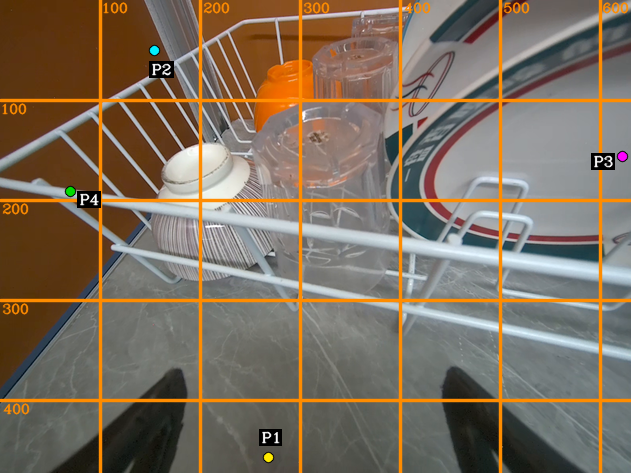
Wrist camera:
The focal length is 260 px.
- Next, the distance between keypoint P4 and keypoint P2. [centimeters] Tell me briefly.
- Straight line: 32.1 cm.
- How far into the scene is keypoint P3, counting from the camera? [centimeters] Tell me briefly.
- The depth is 11.1 cm.
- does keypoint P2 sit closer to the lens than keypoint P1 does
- no
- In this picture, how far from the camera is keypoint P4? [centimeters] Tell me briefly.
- The camera is 12.3 cm from keypoint P4.
